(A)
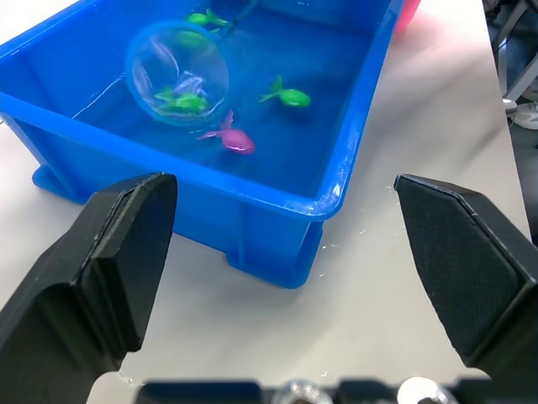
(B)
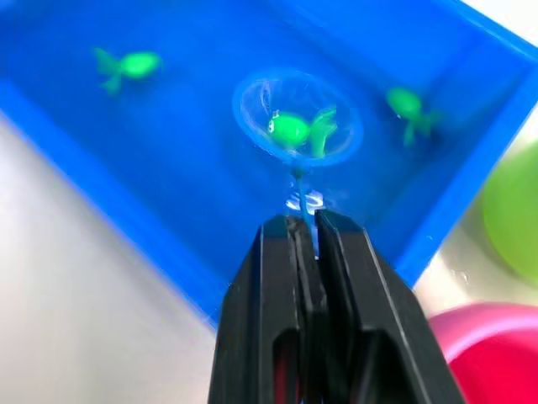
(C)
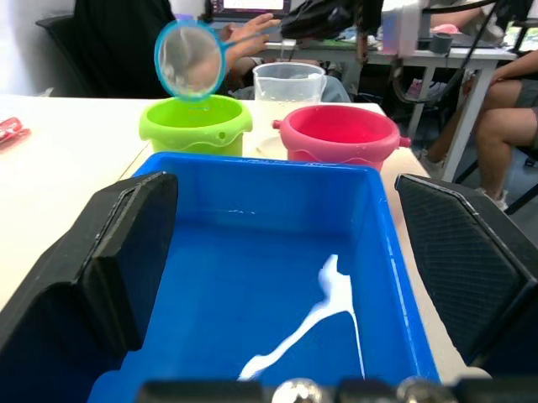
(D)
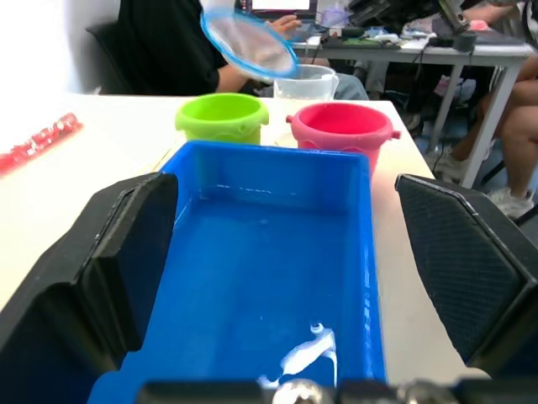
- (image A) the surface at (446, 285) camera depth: 74 millimeters
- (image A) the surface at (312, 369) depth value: 166 millimeters
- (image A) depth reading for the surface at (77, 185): 197 millimeters
